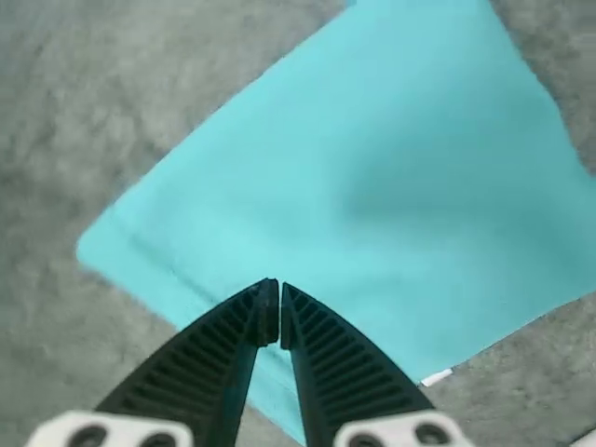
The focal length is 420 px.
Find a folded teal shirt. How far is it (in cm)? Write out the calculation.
Position in the image: (372, 186)
Opposite edges: (248, 86), (466, 359)
Apparent span = sqrt((466 - 248)^2 + (359 - 86)^2) = 349 px
Actual span ≈ 16.2 cm
Depth = focal length * actual span / apparent span = 420 * 16.2 / 349 = 19.5 cm
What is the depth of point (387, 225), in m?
0.184
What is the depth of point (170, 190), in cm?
17.9
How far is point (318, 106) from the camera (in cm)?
16.9
